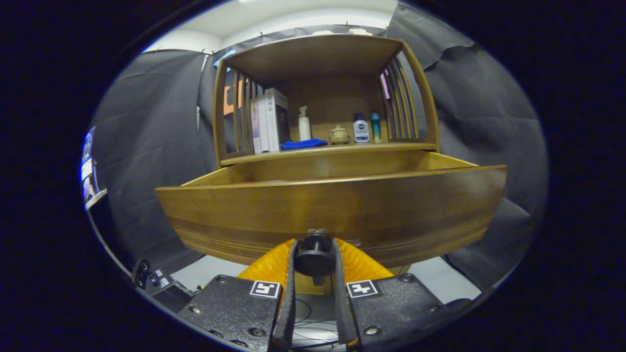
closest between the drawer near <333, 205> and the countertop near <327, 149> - The drawer.
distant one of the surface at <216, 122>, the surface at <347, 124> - The surface at <347, 124>.
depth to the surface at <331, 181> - 12.7 centimetres.
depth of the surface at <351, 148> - 30.7 centimetres.
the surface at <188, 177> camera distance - 86.8 centimetres.
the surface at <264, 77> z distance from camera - 48.6 centimetres.
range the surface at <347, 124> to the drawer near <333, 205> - 57.5 centimetres.
